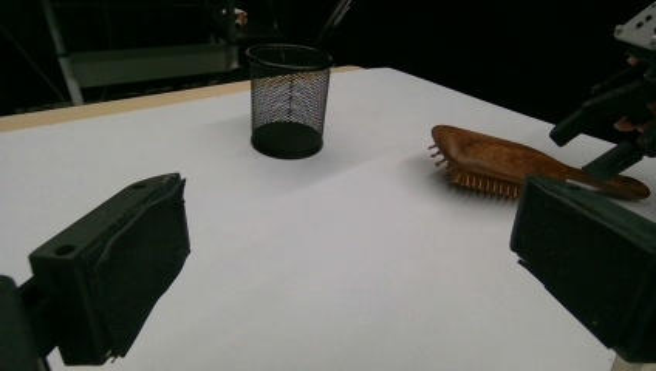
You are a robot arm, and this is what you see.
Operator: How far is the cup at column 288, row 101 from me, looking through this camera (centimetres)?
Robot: Relative to the camera, the cup at column 288, row 101 sits at a depth of 32.5 centimetres.
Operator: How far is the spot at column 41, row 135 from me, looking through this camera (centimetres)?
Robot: Relative to the camera, the spot at column 41, row 135 sits at a depth of 35.1 centimetres.
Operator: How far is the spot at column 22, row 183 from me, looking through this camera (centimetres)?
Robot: Relative to the camera, the spot at column 22, row 183 sits at a depth of 28.2 centimetres.
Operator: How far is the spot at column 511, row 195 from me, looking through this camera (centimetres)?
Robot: Relative to the camera, the spot at column 511, row 195 sits at a depth of 33.1 centimetres.
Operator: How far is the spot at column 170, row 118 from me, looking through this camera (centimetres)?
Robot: Relative to the camera, the spot at column 170, row 118 sits at a depth of 41.6 centimetres.
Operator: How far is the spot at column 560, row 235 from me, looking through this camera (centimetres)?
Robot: Relative to the camera, the spot at column 560, row 235 sits at a depth of 7.7 centimetres.
